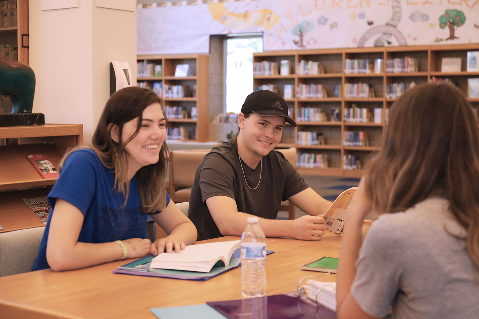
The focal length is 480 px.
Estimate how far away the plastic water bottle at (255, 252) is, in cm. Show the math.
Edge pixels: (253, 216), (254, 297)
Actual span ≈ 22.2 cm
Span in the image = √((254 − 253)² + (297 − 216)²) = 81 px
Distance = focal length × actual span ÷ span in the image = 480 × 22.2 ÷ 81 = 131.6 cm
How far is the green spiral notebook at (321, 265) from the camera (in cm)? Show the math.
Edge pixels: (301, 266), (336, 270)
Actual span ≈ 11.7 cm
Span in the image = √((336 − 301)² + (270 − 266)²) = 35 px
Distance = focal length × actual span ÷ span in the image = 480 × 11.7 ÷ 35 = 160.5 cm
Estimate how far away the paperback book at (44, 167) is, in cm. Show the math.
Edge pixels: (34, 154), (53, 178)
Actual span ≈ 18.6 cm
Span in the image = √((53 − 34)² + (178 − 154)²) = 31 px
Distance = focal length × actual span ÷ span in the image = 480 × 18.6 ÷ 31 = 288.0 cm
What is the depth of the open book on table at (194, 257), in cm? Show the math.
Edge pixels: (150, 264), (231, 255)
Actual span ≈ 25.9 cm
Span in the image = √((231 − 150)² + (264 − 255)²) = 81 px
Distance = focal length × actual span ÷ span in the image = 480 × 25.9 ÷ 81 = 153.5 cm
